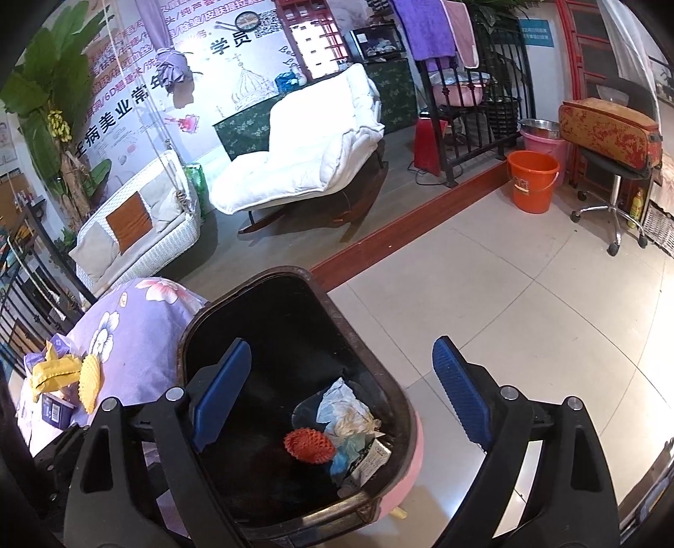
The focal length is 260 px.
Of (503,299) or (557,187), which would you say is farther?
(557,187)

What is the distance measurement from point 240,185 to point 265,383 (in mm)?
1023

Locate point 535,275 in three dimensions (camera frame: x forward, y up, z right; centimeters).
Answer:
(81.3, -1.2, 76.0)

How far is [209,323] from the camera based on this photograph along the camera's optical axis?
0.319 meters

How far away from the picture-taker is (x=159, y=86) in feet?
4.823

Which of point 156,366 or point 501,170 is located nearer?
point 156,366

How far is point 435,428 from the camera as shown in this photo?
1.878ft

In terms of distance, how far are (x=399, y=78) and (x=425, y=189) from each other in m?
1.593

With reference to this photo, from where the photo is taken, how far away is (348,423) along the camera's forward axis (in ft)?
1.344

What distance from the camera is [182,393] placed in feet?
0.215

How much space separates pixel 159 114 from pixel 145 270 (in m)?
1.639

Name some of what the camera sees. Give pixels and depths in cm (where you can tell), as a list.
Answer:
- yellow foam net [91,382]
- tiled floor [527,295]: 77.5 cm
- wheeled stool [616,191]
- orange bucket [531,181]: 92.3 cm
- small blue carton [57,411]
- white rocking chair [303,156]

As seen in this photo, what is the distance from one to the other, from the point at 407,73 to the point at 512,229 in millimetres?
1961

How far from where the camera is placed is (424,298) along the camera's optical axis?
94.3 centimetres

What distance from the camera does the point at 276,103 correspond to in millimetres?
1555

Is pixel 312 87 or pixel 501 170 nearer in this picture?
pixel 501 170

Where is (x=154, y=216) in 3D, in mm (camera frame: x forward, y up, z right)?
(1431, 388, -1300)

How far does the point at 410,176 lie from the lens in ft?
4.539
